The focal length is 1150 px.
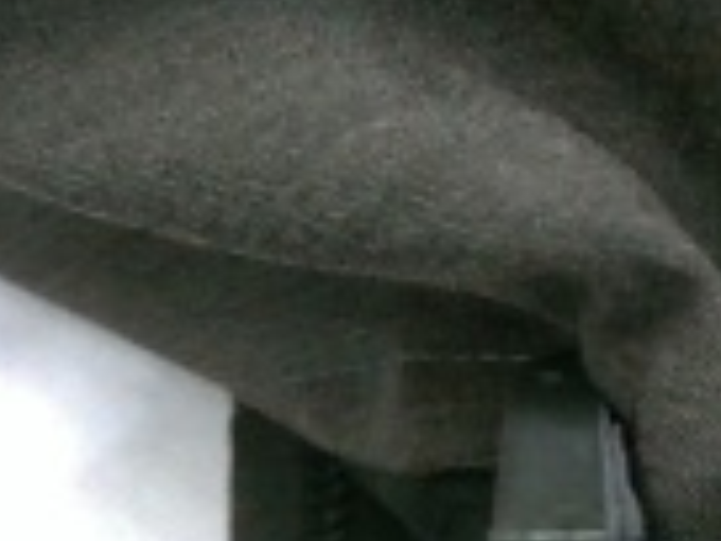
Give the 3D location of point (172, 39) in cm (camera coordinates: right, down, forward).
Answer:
(-1.5, -2.0, 10.5)

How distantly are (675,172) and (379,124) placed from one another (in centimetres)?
3.1

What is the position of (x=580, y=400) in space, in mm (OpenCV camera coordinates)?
(19, 11, 96)

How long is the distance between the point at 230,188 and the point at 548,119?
0.028 meters

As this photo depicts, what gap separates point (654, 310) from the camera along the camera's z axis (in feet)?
0.296

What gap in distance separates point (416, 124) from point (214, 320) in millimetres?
37

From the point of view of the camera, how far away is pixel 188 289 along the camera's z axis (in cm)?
12.4

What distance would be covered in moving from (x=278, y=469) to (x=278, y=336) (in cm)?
1.9

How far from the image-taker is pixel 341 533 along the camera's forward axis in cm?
12.2

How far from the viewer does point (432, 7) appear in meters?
0.109

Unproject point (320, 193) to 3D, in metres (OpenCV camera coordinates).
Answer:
(-0.003, -0.006, 0.095)

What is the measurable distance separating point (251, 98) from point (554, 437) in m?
0.038

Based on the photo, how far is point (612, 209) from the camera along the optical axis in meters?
0.090

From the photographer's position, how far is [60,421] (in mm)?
161

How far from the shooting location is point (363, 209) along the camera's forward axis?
0.309ft

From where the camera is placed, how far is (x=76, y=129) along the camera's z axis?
102 millimetres

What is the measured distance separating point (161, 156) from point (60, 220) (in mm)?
31

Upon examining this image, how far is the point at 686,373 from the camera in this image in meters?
0.089
